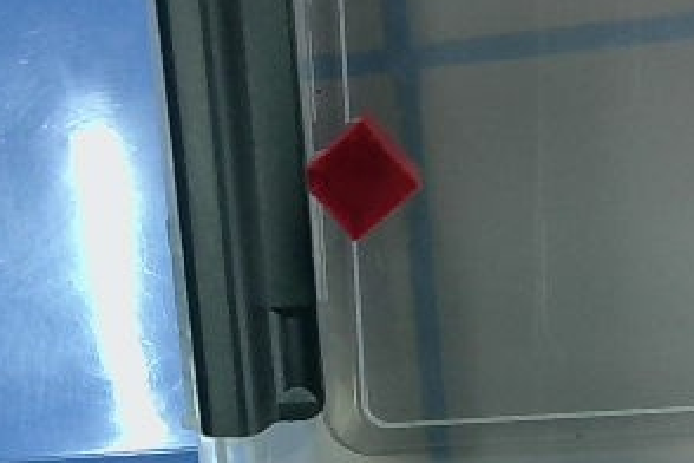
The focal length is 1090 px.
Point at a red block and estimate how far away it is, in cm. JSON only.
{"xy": [364, 178], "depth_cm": 38.1}
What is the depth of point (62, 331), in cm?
45.5
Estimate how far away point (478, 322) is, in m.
0.447
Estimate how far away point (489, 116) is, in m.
0.429
